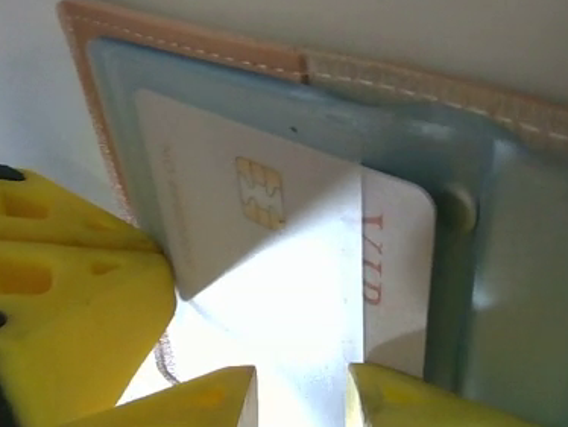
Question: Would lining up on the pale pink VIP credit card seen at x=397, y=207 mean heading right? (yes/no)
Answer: yes

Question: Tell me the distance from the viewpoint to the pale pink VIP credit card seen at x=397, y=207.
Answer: 7.1cm

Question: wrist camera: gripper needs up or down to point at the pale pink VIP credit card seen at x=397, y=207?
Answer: up

